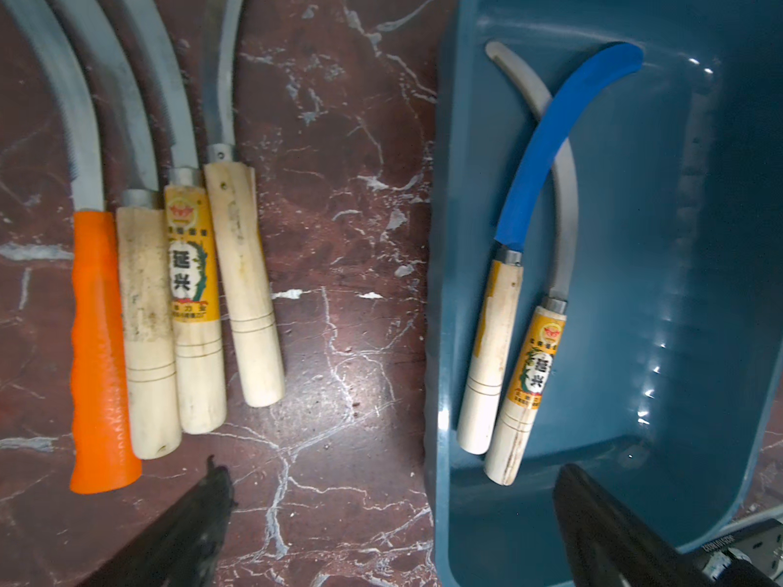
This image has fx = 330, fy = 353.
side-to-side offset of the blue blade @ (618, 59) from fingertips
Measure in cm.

14.9 cm right

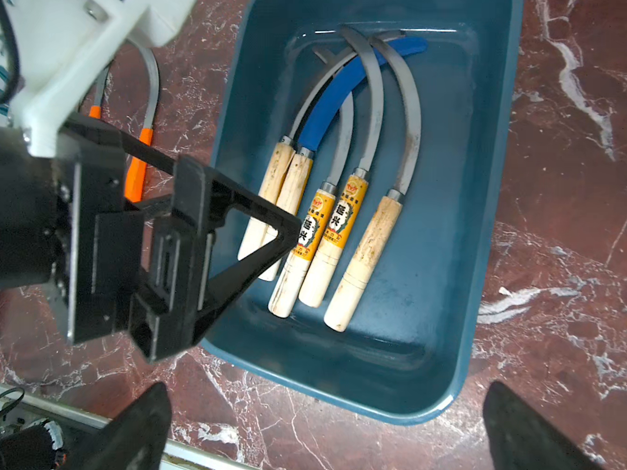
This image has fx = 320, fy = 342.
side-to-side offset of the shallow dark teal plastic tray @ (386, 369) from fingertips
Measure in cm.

5.5 cm right

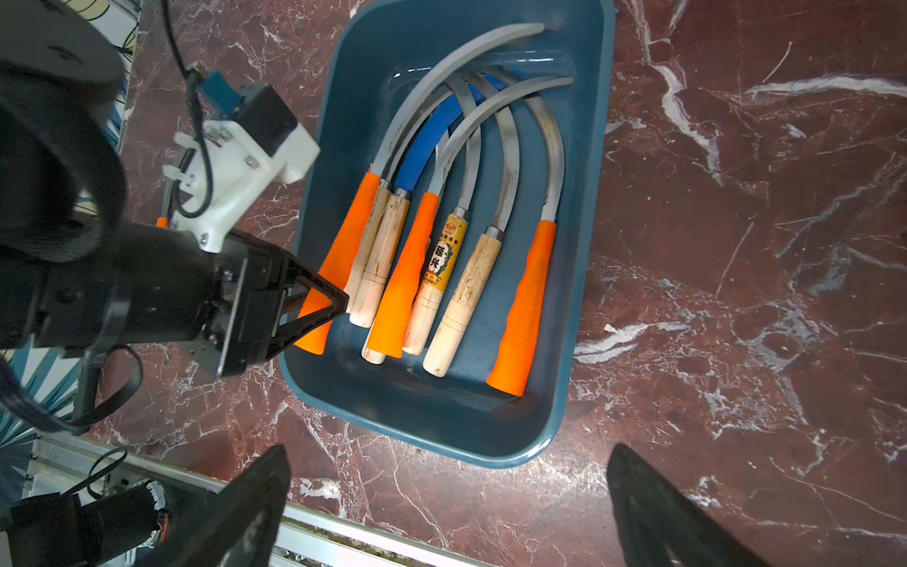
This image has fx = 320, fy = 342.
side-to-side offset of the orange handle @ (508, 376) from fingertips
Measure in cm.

5.2 cm right

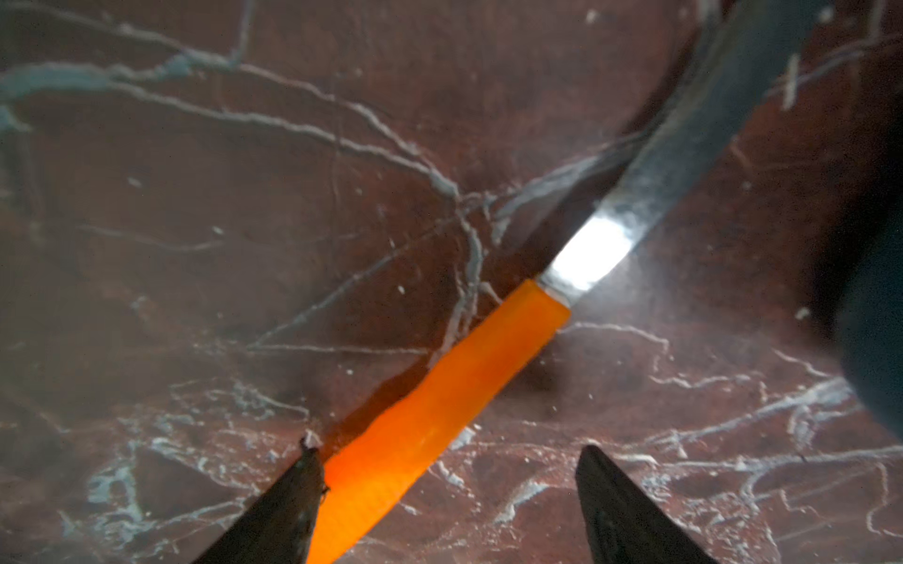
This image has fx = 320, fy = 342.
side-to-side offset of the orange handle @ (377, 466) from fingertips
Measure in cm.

2.1 cm left

